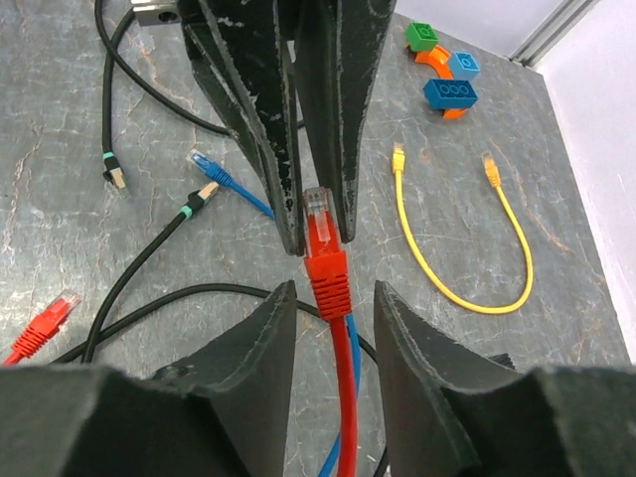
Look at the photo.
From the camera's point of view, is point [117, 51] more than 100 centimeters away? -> No.
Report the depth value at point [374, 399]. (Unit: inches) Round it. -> 14 inches.
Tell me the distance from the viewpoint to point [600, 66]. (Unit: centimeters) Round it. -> 61 centimeters.
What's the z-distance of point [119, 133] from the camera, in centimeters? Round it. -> 37 centimeters.
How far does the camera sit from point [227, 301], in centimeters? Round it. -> 34 centimeters.
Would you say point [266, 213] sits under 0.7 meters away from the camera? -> Yes.
